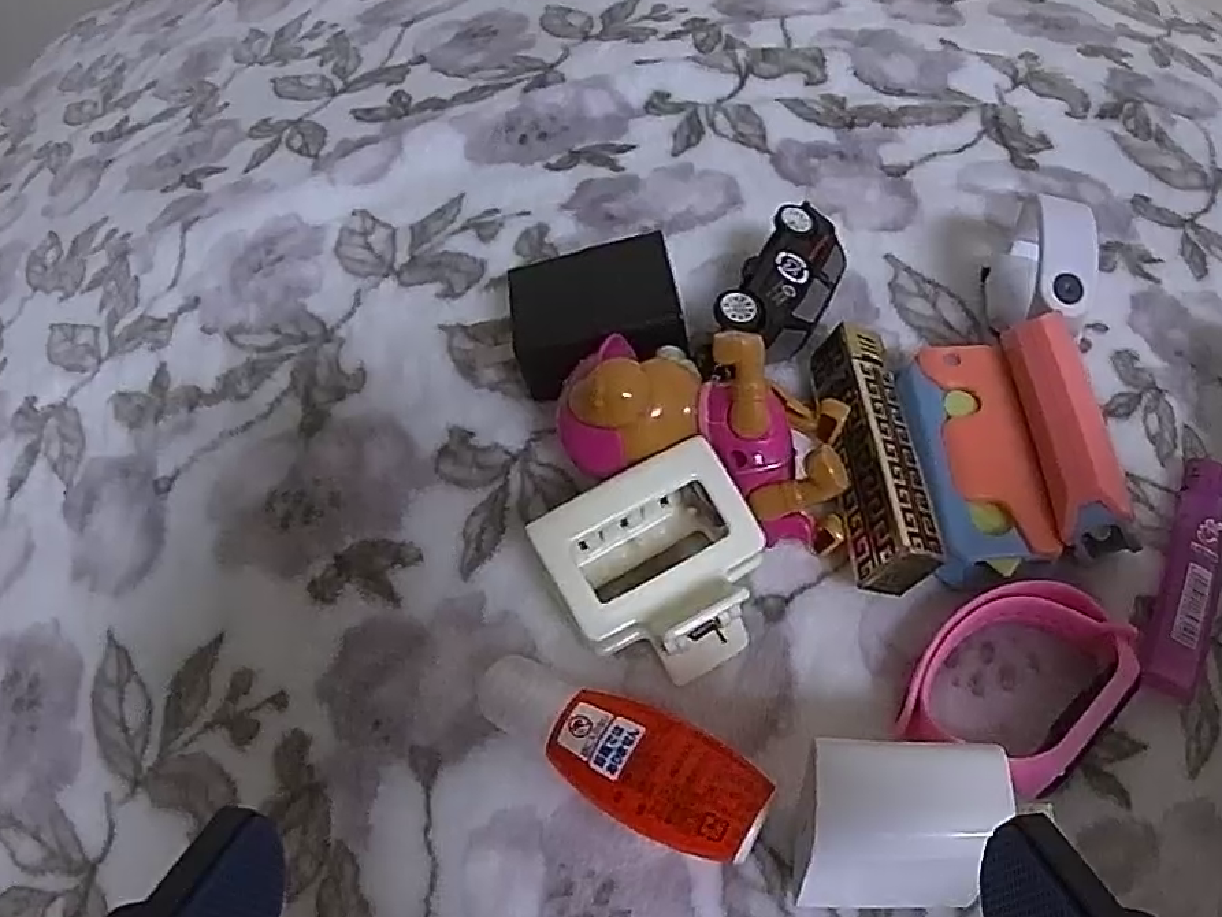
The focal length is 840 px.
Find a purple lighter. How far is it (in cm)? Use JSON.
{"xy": [1196, 580], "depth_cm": 19.6}
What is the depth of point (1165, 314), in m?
0.25
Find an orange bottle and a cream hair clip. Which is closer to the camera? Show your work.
Orange bottle: pixel (660, 772), depth ≈ 18.3 cm
Cream hair clip: pixel (649, 544), depth ≈ 20.7 cm
Comparison: 18.3 < 20.7
Closer: orange bottle
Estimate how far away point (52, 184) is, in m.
0.38
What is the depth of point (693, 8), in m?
0.37
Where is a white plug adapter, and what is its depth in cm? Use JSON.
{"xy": [902, 824], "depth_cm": 15.3}
